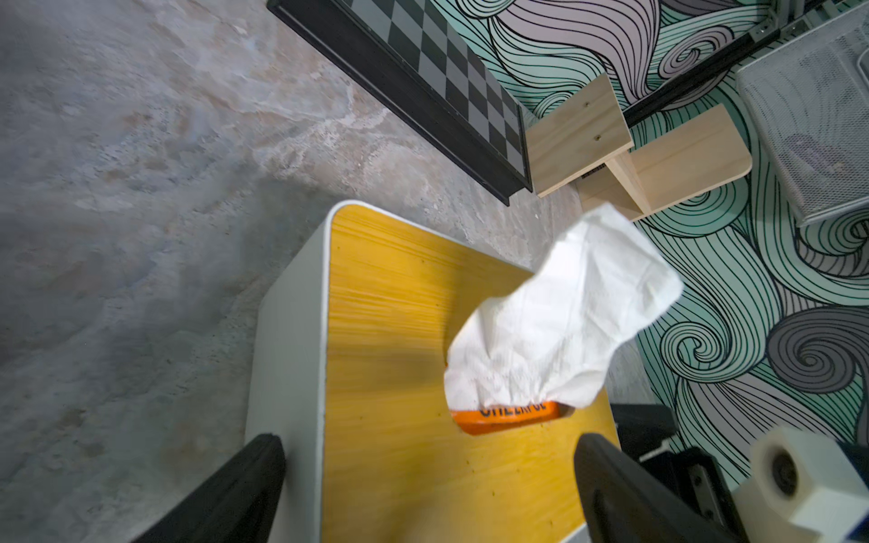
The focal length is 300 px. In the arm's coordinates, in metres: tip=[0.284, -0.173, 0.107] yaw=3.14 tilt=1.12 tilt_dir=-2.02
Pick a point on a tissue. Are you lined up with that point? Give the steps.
Tissue: at (532, 349)
Going straight down, the gripper lands at: (415, 449)
Error right in the image: about 0.040 m
Error up in the image: about 0.033 m
Image right, in the arm's axes = (cos(yaw), sin(yaw)) = (cos(3.14), sin(3.14)) = (-1.000, 0.002)
Image up, in the arm's axes = (-sin(yaw), cos(yaw)) = (-0.002, -1.000)
Move = error right * image right + error up * image up = 0.040 * (-1.000, 0.002) + 0.033 * (-0.002, -1.000) = (-0.040, -0.033) m
New position = tip + move = (0.284, -0.173) + (-0.040, -0.033) = (0.244, -0.206) m
Length of the move = sqrt((-0.040)^2 + (-0.033)^2) = 0.052 m
Lined up (within 0.02 m)? 0.052 >= 0.02, so no
